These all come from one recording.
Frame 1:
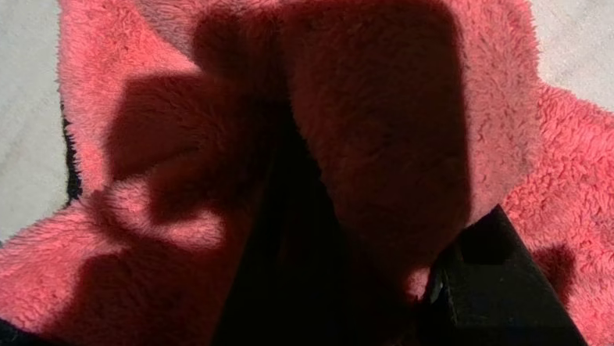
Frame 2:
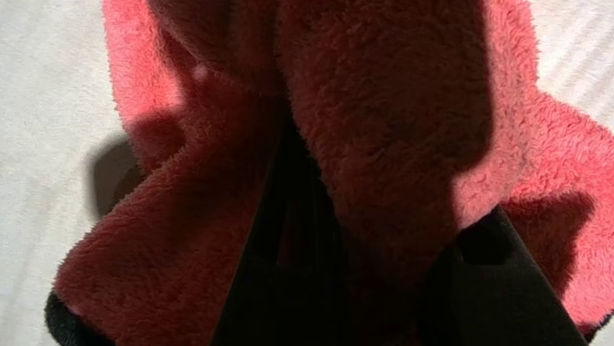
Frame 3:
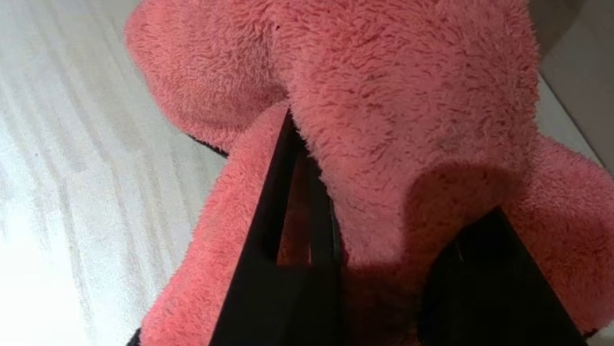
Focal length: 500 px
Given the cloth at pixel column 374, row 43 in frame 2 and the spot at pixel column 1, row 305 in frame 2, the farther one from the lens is the spot at pixel column 1, row 305 in frame 2.
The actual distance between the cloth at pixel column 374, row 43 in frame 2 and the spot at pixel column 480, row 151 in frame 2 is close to 26 mm.
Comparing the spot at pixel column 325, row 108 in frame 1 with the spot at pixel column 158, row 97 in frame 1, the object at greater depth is the spot at pixel column 158, row 97 in frame 1.
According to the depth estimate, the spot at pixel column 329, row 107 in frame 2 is 86 mm from the camera.
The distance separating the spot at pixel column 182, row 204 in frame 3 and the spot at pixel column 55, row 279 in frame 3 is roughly 57 mm.
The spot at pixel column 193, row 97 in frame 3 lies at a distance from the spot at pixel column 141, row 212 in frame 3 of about 84 mm.
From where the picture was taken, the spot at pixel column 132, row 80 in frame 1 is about 114 mm away.
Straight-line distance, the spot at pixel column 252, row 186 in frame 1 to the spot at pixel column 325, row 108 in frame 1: 34 mm.
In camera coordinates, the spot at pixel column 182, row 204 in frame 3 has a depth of 219 mm.
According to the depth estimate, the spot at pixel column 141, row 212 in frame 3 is 218 mm from the camera.
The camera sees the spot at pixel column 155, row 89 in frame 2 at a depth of 122 mm.
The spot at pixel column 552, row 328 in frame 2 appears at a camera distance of 73 mm.
